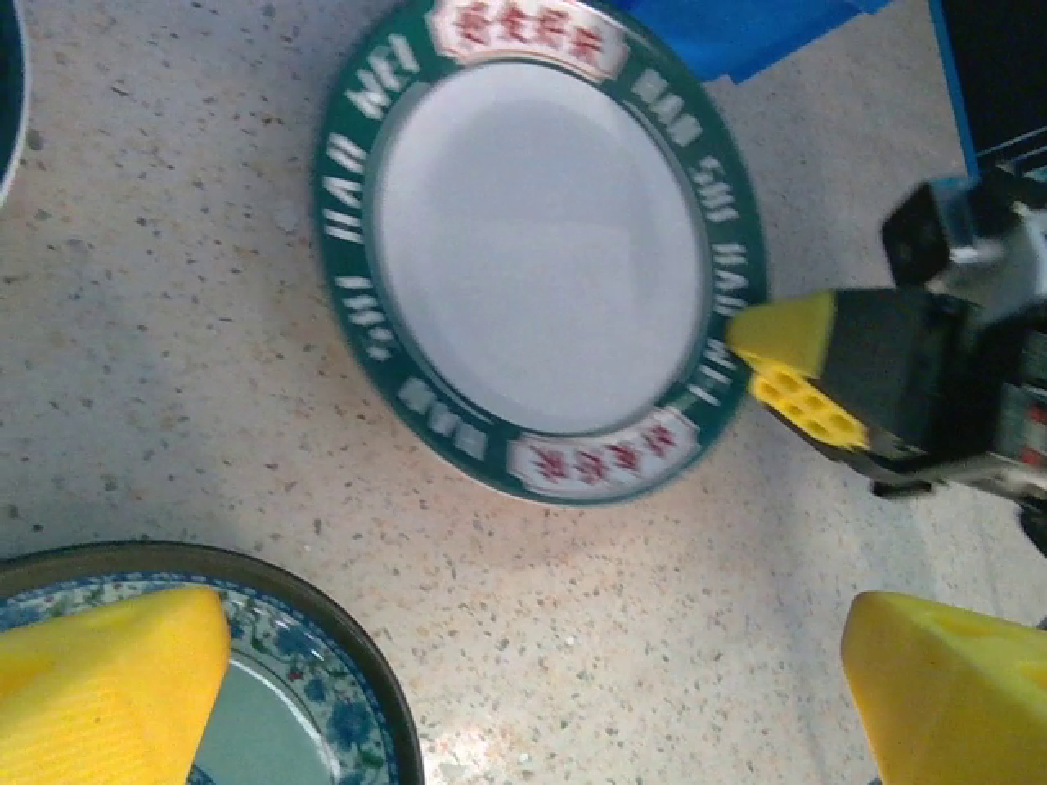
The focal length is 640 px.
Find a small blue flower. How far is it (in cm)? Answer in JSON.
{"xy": [350, 723], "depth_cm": 17.3}
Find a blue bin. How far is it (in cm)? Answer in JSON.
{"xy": [736, 36], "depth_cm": 30.2}
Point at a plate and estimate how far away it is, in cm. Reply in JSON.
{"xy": [540, 221], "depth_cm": 23.3}
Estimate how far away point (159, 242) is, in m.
0.174
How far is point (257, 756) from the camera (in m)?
0.163
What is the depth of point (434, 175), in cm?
21.1
